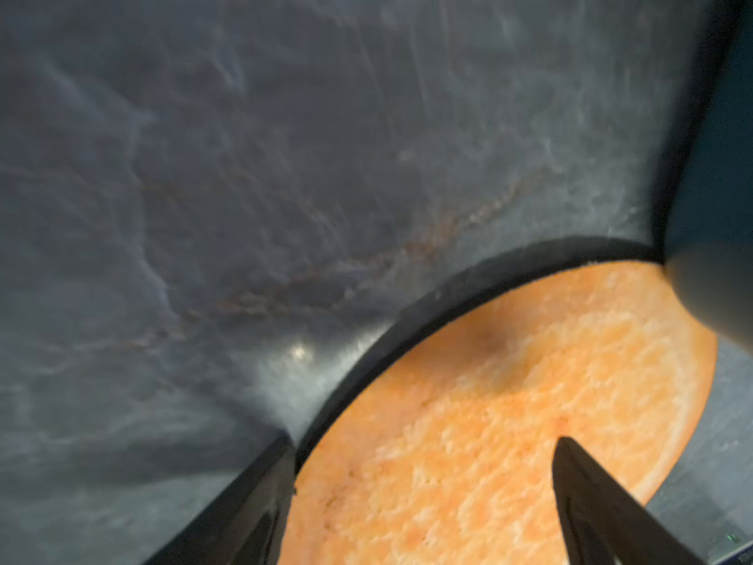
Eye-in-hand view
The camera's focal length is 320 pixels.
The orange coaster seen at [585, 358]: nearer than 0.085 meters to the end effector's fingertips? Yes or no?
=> Yes
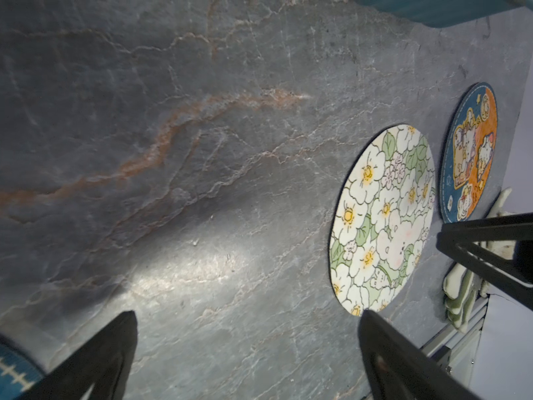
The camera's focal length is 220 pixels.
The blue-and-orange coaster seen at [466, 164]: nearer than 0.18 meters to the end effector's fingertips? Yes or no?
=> No
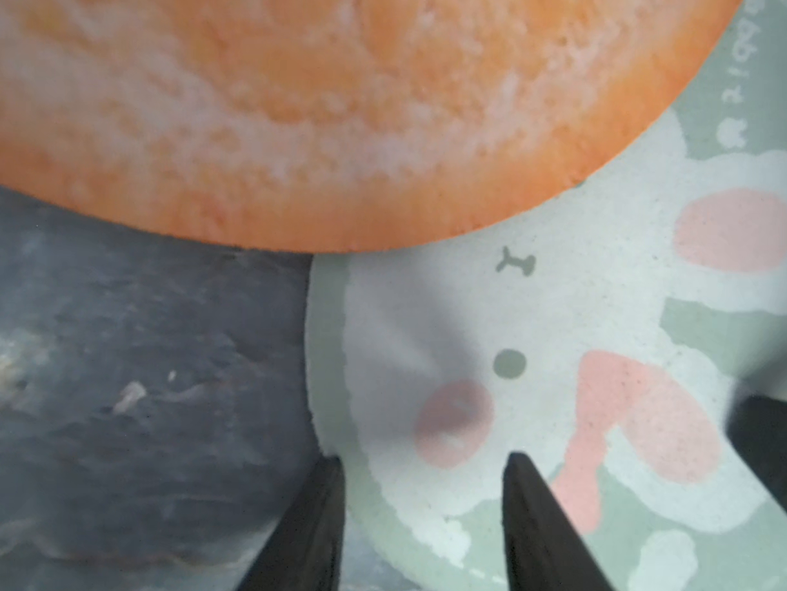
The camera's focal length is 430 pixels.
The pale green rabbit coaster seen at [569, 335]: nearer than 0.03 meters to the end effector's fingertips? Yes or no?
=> No
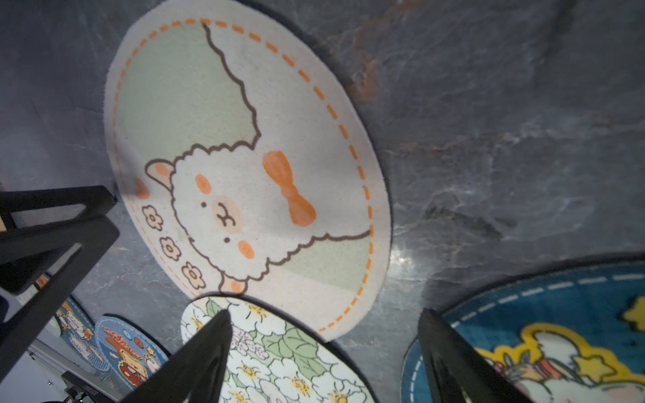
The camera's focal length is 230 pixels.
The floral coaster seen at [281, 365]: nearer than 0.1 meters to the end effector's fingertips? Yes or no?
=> Yes
